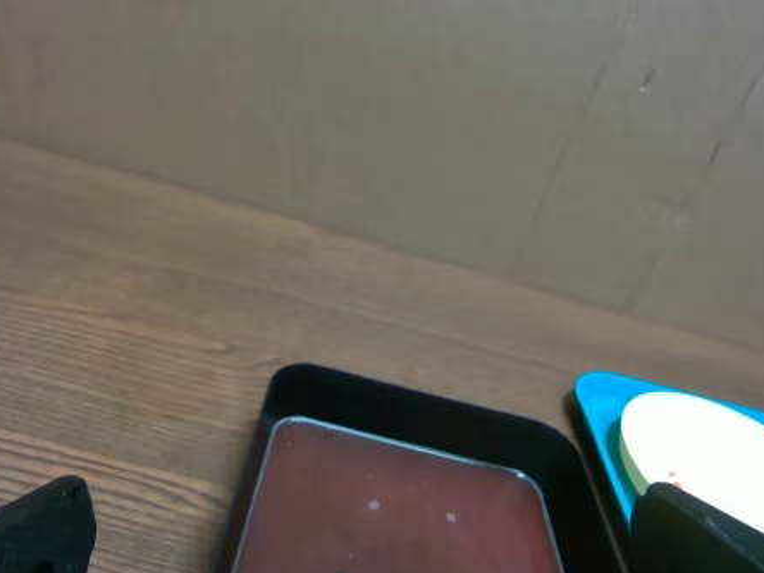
Does the black tray at (434,422) lie to the right of the claw here? (yes/no)
yes
If the robot picked up the blue plate at (606,389), which horizontal direction would it need to carry it to reach the black tray at (434,422)?
left
